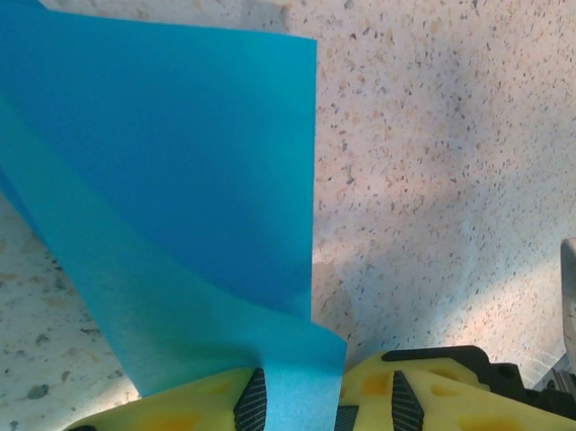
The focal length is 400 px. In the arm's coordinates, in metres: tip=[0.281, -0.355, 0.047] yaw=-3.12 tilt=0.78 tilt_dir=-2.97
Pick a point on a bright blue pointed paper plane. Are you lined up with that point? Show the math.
Bright blue pointed paper plane: at (158, 142)
Spot straight below the gripper: (288, 357)
Offset right in the image ≈ -0.018 m
Offset up in the image ≈ 0.055 m
Image right, in the arm's axes = (cos(yaw), sin(yaw)) = (cos(-3.12), sin(-3.12)) = (-1.000, -0.022)
Image up, in the arm's axes = (-sin(yaw), cos(yaw)) = (0.022, -1.000)
Move = offset right × image right + offset up × image up = -0.018 × (-1.000, -0.022) + 0.055 × (0.022, -1.000) = (0.019, -0.055) m
Goal = tip + move = (0.281, -0.355) + (0.019, -0.055) = (0.300, -0.410) m
Length of the move = √(0.019² + (-0.055)²) = 0.058 m
Lined up (within 0.02 m)? 0.058 ≥ 0.02, so no
